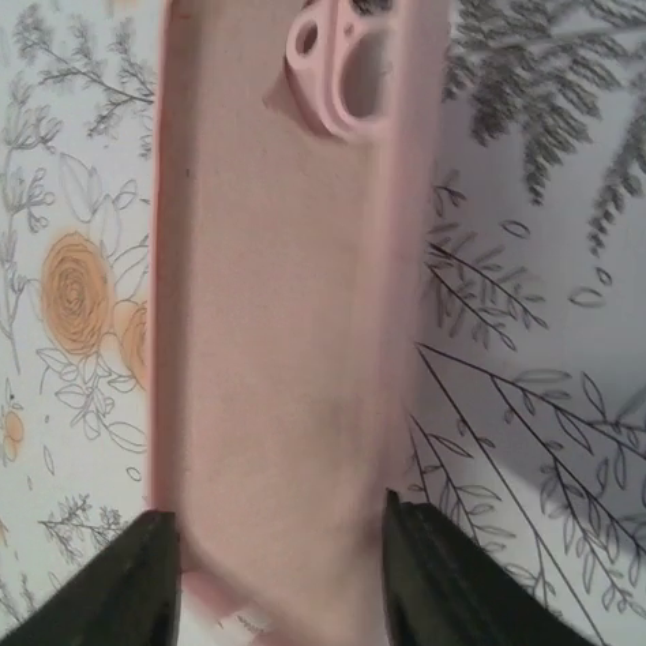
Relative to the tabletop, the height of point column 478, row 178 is 0.0 inches.
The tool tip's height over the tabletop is 1.4 inches.
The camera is 4.3 inches above the tabletop.
